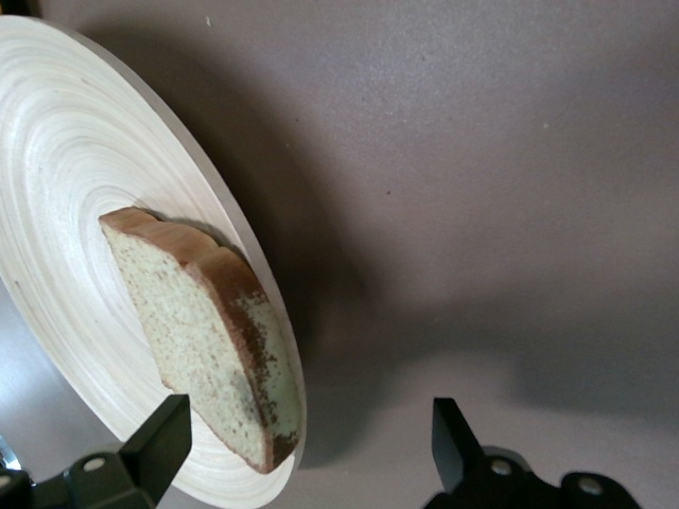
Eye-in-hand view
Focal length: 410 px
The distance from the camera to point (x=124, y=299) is 26.8 centimeters.
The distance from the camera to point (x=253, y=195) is 19.1 centimeters.
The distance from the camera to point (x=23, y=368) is 59.0 centimeters.
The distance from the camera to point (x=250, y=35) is 15.8 centimeters.
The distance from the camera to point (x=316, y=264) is 18.6 centimeters.
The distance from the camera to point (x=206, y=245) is 16.2 centimeters.
